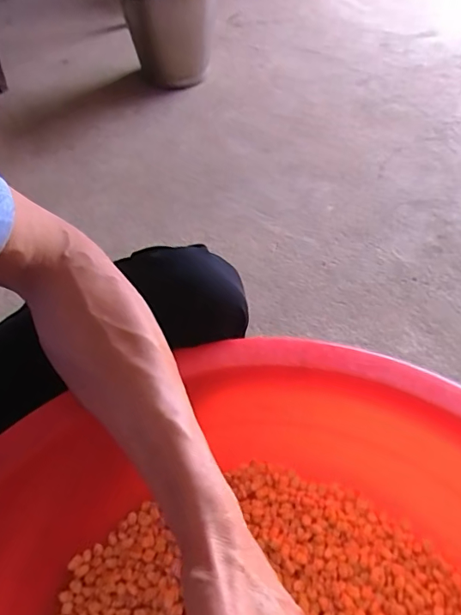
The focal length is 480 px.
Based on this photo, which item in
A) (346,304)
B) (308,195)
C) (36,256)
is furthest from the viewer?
(308,195)

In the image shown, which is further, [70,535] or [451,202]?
[451,202]

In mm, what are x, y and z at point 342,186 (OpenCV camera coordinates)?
(283, -306, 1208)

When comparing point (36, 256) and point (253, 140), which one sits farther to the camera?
point (253, 140)

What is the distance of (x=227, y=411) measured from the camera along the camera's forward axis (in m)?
0.426

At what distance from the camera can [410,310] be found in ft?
3.276

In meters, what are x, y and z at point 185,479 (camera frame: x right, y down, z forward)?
(-0.027, 0.103, 0.286)

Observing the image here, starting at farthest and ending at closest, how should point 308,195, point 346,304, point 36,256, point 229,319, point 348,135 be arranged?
1. point 348,135
2. point 308,195
3. point 346,304
4. point 229,319
5. point 36,256

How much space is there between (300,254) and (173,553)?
0.773m

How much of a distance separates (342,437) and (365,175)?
3.159ft

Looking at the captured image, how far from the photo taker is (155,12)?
1264mm

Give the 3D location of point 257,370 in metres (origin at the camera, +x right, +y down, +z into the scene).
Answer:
(0.022, 0.052, 0.392)

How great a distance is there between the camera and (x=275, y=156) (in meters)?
1.262

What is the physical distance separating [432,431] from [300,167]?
3.206ft

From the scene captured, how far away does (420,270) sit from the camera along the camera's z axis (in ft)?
3.426

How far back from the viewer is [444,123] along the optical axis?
140.1 cm

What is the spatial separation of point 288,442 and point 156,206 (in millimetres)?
859

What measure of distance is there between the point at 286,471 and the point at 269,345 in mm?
141

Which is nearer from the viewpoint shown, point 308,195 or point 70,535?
point 70,535

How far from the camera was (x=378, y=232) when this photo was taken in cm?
110.1

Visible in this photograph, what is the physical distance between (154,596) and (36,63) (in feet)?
5.419

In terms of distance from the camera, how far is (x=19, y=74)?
153.8 cm

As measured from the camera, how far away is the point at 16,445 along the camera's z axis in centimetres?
34.9
